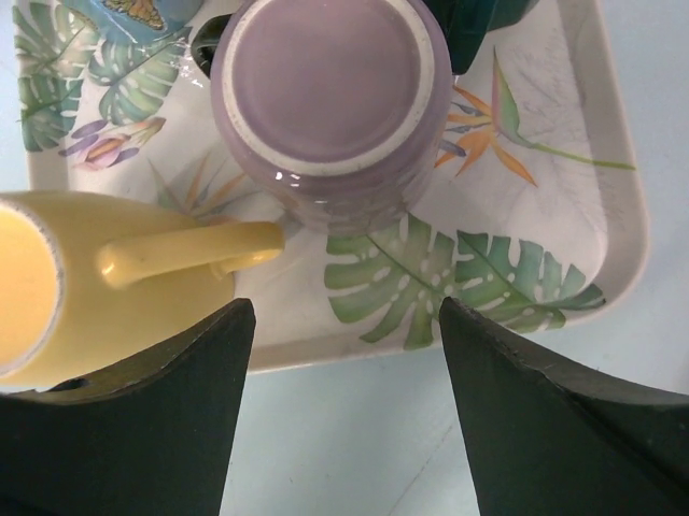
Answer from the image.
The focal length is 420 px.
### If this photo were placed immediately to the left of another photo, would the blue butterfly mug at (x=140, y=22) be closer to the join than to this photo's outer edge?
No.

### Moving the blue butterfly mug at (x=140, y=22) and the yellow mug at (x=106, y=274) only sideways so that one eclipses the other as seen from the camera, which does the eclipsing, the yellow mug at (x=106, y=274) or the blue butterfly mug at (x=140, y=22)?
The yellow mug.

